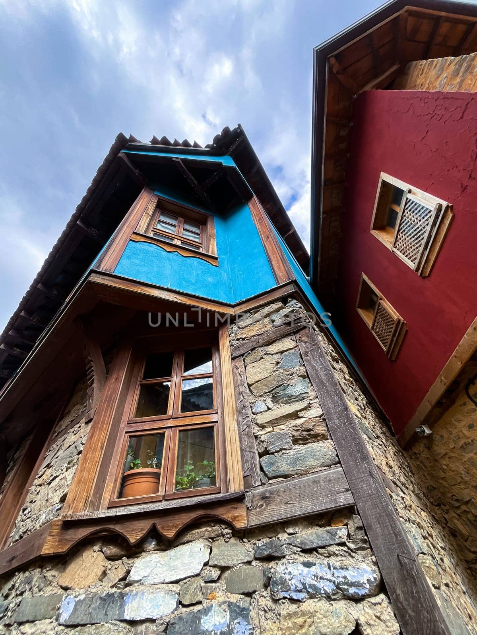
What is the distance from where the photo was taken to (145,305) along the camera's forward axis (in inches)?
127

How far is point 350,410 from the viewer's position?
214 cm

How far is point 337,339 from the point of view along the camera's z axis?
4863mm

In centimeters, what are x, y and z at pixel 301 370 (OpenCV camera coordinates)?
(54, 45, 251)

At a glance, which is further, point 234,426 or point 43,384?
point 43,384

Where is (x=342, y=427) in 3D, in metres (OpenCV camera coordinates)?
(0.71, 0.75, 2.03)

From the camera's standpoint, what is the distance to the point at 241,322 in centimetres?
332

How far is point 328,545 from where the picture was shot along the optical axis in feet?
5.19

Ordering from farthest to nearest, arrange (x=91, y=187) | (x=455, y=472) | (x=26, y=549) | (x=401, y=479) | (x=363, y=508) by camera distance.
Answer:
(x=91, y=187), (x=455, y=472), (x=401, y=479), (x=26, y=549), (x=363, y=508)

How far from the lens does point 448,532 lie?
2.98 m

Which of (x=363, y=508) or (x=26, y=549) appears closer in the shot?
(x=363, y=508)

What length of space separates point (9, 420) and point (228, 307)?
3567 millimetres

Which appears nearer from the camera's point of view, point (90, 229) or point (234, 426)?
point (234, 426)

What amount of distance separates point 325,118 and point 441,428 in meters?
4.57

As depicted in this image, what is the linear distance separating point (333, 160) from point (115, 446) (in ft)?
17.4

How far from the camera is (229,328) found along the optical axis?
10.9 feet

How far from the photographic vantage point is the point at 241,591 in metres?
1.54

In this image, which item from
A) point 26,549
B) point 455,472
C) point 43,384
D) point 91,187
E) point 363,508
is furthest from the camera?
point 91,187

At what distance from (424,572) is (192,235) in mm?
4963

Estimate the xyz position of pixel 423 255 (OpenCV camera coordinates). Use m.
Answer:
(1.99, -0.66, 3.17)

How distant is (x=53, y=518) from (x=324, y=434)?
2.04 metres

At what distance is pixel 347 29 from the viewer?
12.3 ft

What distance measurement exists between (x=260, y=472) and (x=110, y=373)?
1.92 meters
